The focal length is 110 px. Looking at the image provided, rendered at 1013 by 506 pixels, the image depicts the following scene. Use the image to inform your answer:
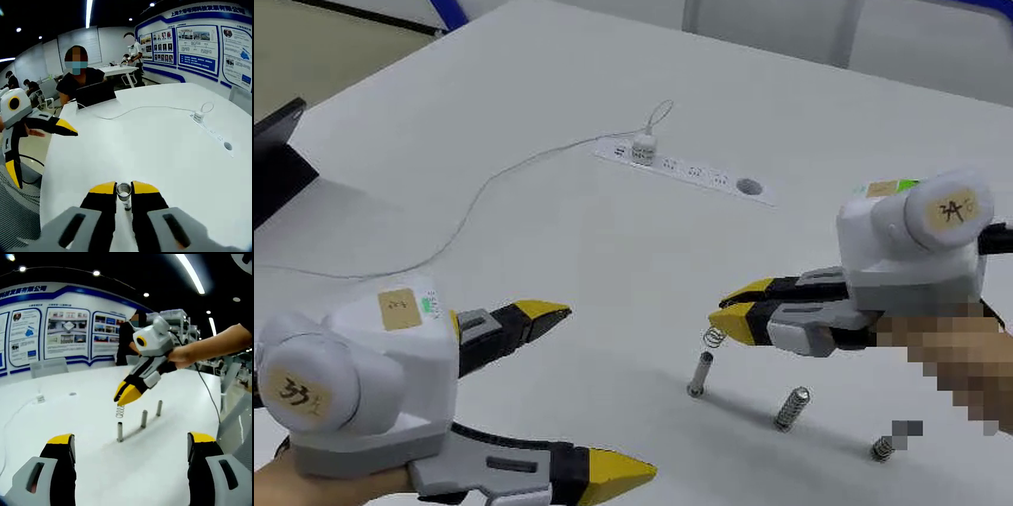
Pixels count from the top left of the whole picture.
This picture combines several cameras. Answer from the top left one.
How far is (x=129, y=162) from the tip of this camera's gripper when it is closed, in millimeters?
150

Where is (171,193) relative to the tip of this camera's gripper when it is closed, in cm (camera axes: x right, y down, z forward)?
(9.4, 7.5, 6.5)

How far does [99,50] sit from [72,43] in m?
1.172

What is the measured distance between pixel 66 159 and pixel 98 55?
4542 mm

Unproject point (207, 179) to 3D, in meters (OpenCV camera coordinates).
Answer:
(0.201, 0.128, 0.192)

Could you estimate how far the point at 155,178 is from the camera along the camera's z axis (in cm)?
22.6

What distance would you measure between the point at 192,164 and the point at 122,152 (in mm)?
196

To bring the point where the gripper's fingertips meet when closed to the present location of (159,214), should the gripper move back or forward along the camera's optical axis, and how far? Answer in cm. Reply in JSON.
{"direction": "back", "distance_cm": 7.6}

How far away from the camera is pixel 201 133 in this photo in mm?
329

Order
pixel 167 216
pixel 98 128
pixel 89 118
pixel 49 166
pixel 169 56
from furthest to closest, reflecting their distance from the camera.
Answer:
pixel 169 56
pixel 89 118
pixel 98 128
pixel 49 166
pixel 167 216

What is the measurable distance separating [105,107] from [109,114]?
8.2 centimetres

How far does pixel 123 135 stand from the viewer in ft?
1.177

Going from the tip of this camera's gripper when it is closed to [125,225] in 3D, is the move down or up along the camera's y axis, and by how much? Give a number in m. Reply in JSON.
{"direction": "down", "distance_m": 0.117}

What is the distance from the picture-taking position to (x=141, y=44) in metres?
3.421

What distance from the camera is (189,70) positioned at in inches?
78.77

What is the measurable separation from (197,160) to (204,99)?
520mm

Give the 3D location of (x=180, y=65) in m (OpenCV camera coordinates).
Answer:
(1.344, -1.516, 2.207)

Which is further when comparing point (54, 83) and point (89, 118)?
point (54, 83)

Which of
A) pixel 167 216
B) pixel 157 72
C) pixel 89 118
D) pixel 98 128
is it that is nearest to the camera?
pixel 167 216

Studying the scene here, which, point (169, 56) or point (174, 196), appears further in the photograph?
point (169, 56)

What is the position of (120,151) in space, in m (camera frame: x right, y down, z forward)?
(-0.015, 0.071, 0.304)

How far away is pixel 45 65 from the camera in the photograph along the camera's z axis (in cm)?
306.6

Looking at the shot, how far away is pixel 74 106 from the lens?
2.020 ft

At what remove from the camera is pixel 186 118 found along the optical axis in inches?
15.96

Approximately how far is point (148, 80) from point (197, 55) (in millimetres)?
2538

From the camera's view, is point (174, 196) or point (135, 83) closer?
point (174, 196)

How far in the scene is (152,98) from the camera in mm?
591
